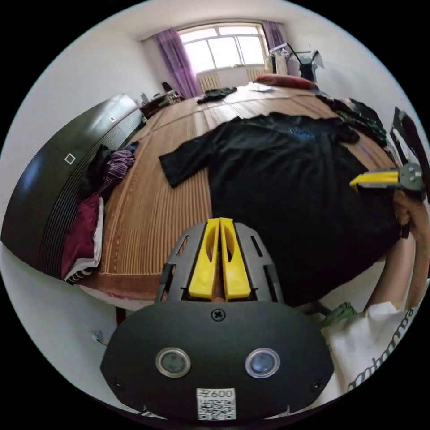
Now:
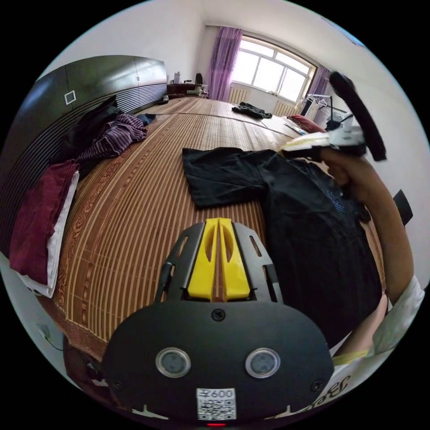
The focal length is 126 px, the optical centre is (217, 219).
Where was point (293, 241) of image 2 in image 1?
[234, 179]
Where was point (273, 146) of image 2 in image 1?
[227, 118]
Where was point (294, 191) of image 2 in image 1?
[239, 143]
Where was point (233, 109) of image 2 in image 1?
[198, 102]
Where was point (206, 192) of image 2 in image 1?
[172, 175]
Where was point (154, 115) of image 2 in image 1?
[137, 141]
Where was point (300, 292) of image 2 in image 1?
[244, 214]
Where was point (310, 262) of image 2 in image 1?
[254, 190]
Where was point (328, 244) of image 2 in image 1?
[279, 171]
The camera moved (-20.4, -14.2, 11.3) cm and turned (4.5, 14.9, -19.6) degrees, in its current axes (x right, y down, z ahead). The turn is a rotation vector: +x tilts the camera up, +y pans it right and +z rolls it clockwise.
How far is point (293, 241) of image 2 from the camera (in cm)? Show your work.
In image 1: (234, 179)
Lens distortion: too large to triangulate
Estimated depth ~ 28.3 cm
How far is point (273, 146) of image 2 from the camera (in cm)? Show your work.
In image 1: (227, 118)
Lens distortion: too large to triangulate
Estimated depth ~ 57.7 cm
